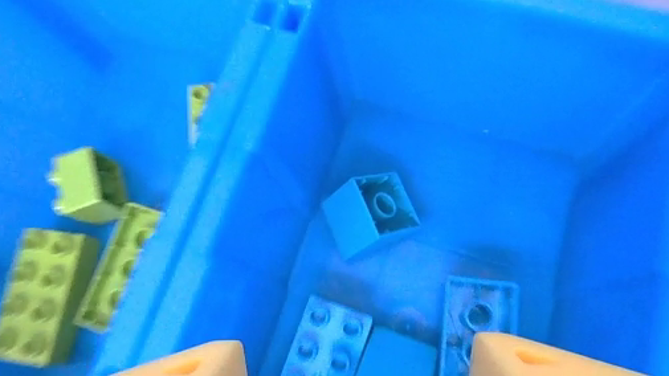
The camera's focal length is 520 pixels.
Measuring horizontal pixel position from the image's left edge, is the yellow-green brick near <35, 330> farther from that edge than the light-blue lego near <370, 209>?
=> no
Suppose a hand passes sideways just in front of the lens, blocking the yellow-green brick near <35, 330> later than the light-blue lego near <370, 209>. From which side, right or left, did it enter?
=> right
